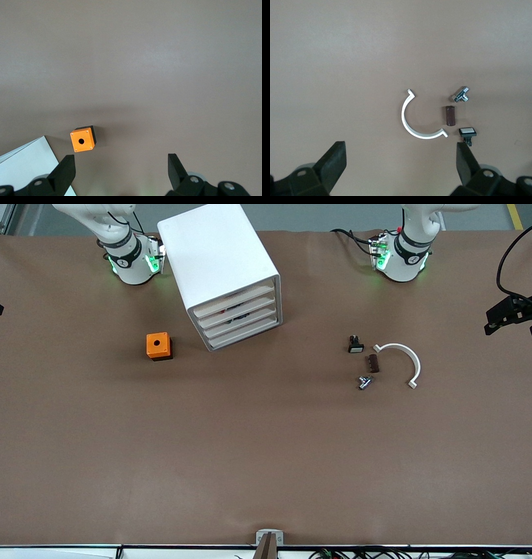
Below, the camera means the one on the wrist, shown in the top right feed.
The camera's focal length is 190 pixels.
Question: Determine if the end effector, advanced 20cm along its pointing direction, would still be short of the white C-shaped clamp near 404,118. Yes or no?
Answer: Yes.

